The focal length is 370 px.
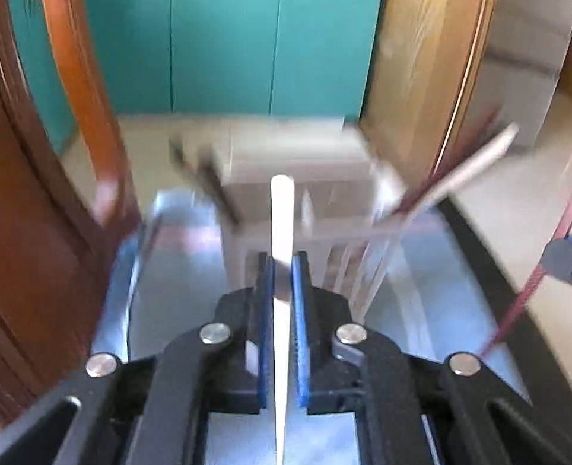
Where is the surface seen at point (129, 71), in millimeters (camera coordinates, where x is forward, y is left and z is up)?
(1305, 657, 648)

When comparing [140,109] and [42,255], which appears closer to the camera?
[42,255]

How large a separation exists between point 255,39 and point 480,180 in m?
1.178

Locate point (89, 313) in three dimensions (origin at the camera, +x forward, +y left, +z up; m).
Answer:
(0.272, 0.163, -0.074)

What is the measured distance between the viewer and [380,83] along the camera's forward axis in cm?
144.3

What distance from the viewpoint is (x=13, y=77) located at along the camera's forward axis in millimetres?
174

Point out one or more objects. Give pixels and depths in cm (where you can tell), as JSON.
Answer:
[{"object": "white chopstick", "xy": [281, 229]}, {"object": "blue striped cloth", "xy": [426, 266], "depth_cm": 42.7}, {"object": "white slotted utensil holder", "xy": [296, 170]}]

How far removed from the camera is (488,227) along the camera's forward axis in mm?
1253

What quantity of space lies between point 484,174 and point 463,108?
0.724 metres

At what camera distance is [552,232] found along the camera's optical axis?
1273mm

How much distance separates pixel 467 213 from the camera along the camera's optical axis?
1300mm

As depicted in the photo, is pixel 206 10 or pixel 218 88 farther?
pixel 218 88

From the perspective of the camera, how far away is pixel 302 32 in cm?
132.0

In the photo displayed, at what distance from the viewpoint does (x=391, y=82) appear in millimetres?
1344

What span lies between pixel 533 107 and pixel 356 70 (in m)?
1.004

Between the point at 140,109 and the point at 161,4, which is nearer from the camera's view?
the point at 161,4

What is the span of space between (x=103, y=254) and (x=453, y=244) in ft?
1.367

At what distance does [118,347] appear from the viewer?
1.048ft
